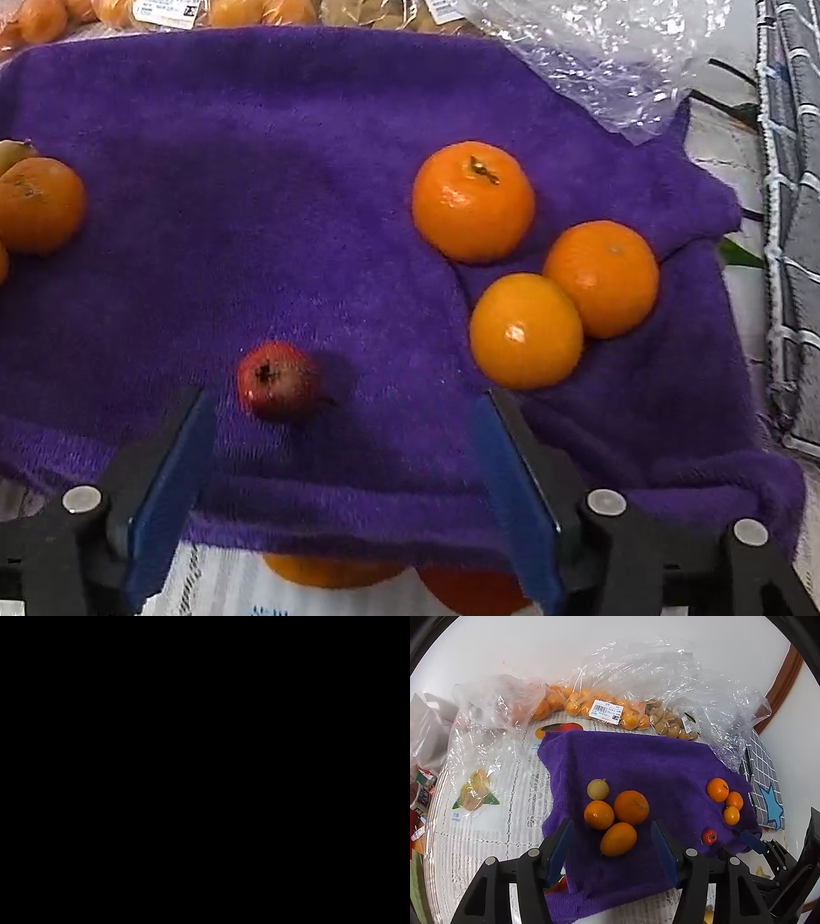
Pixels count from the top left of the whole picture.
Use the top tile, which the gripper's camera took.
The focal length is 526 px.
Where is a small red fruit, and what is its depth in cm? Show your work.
Position in the image: (276, 380)
Opposite edges: (237, 388), (317, 373)
Span in pixels = sqrt((317 - 237)**2 + (388 - 373)**2) = 81 px
True span ~ 2.2 cm
Depth = focal length * true span / span in pixels = 526 * 2.2 / 81 = 14.3 cm
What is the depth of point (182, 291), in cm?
18.0
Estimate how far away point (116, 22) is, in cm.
32.6
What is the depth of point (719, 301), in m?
0.136
